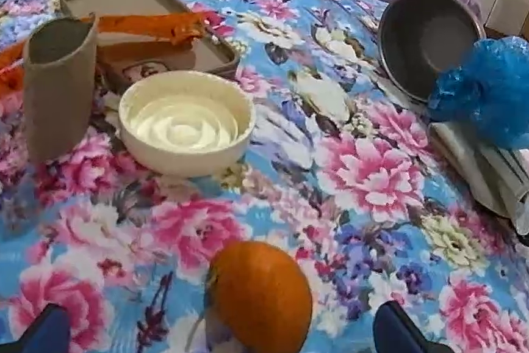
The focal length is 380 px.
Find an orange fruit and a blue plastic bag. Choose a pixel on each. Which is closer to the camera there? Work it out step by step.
Orange fruit: at (260, 298), depth ~ 10.7 cm
Blue plastic bag: at (496, 94), depth ~ 15.0 cm
Compare the depths: 10.7 < 15.0
Answer: orange fruit
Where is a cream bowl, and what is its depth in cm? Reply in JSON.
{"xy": [187, 122], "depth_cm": 17.5}
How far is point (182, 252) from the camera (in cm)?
13.6
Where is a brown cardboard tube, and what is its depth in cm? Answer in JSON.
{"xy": [58, 85], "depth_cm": 13.0}
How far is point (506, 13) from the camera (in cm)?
187.6
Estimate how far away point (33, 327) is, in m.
0.089
